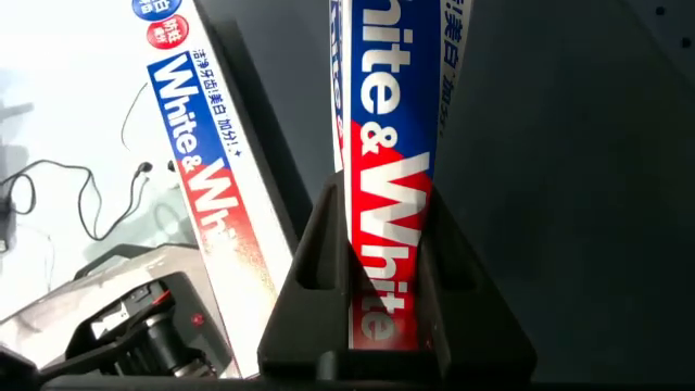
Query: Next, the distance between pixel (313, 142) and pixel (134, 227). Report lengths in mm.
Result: Looks like 1134 mm.
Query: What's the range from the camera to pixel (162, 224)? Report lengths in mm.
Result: Roughly 1134 mm.
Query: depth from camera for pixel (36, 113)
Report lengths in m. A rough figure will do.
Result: That's 1.26 m.
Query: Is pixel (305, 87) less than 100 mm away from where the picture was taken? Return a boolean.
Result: False
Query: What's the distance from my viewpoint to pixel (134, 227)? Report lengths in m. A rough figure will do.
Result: It's 1.13 m away.
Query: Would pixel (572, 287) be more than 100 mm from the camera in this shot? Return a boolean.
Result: True
